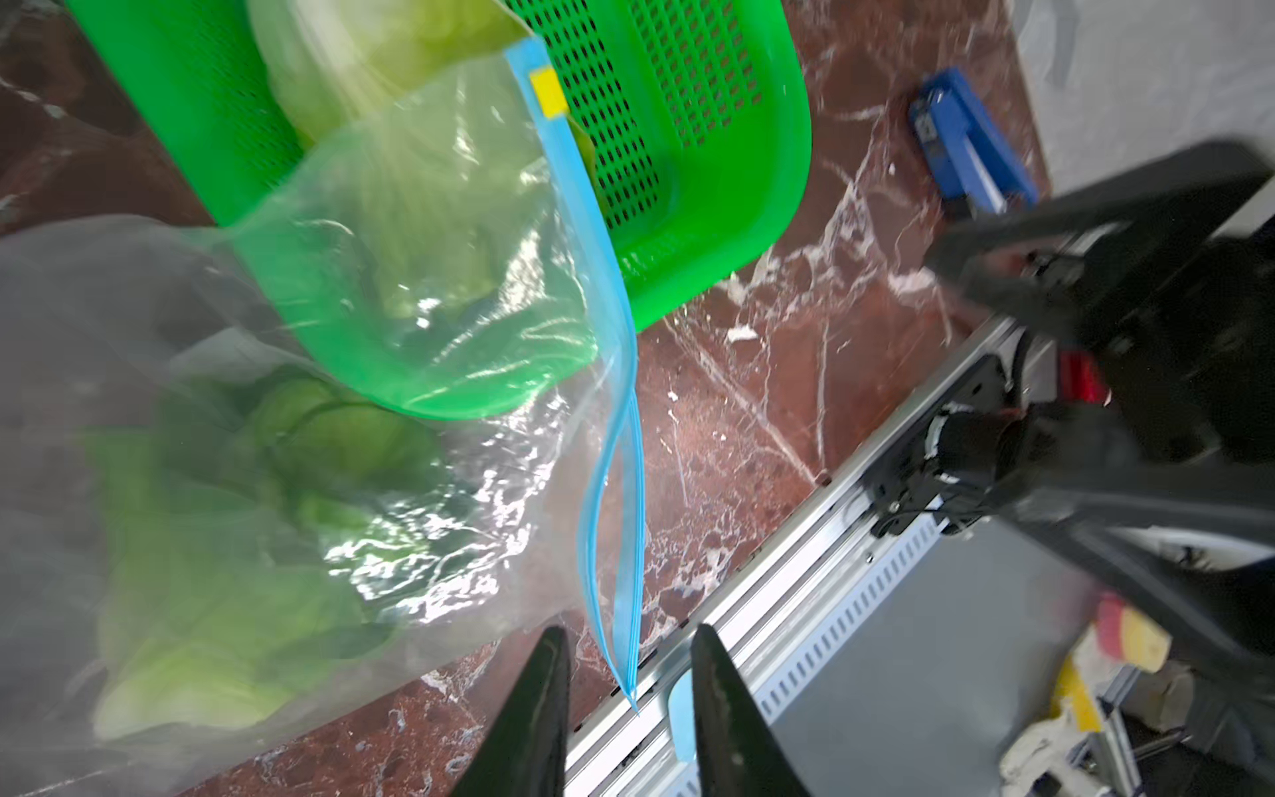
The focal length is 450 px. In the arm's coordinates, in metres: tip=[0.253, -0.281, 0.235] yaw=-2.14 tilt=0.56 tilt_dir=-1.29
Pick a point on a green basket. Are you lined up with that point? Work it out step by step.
Green basket: pixel (684, 84)
Going straight down, the gripper lands at: (509, 457)
Offset right in the image: about 0.105 m
Offset up in the image: about 0.220 m
Image right, in the arm's axes = (cos(yaw), sin(yaw)) = (cos(-2.14), sin(-2.14)) = (-0.539, -0.842)
Image up, in the arm's axes = (-sin(yaw), cos(yaw)) = (0.842, -0.539)
Move = offset right * image right + offset up * image up = 0.105 * (-0.539, -0.842) + 0.220 * (0.842, -0.539) = (0.129, -0.207) m
Target = tip + move = (0.253, -0.281) + (0.129, -0.207) = (0.382, -0.488) m
Distance to move = sqrt(0.129^2 + (-0.207)^2) = 0.244 m
Lined up (within 0.02 m)? 0.244 >= 0.02, so no
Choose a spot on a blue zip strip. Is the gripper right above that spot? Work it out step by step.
Blue zip strip: pixel (528, 56)
Going straight down, the gripper lands at: (509, 457)
Offset right in the image: about -0.006 m (as if seen from straight overhead; perspective puts the point's pixel right of the landing spot)
Offset up in the image: about 0.159 m
Image right, in the arm's axes = (cos(yaw), sin(yaw)) = (cos(-2.14), sin(-2.14)) = (-0.539, -0.842)
Image up, in the arm's axes = (-sin(yaw), cos(yaw)) = (0.842, -0.539)
Move = offset right * image right + offset up * image up = -0.006 * (-0.539, -0.842) + 0.159 * (0.842, -0.539) = (0.137, -0.081) m
Target = tip + move = (0.253, -0.281) + (0.137, -0.081) = (0.390, -0.362) m
Distance to move = sqrt(0.137^2 + (-0.081)^2) = 0.159 m
Lined up (within 0.02 m)? 0.159 >= 0.02, so no
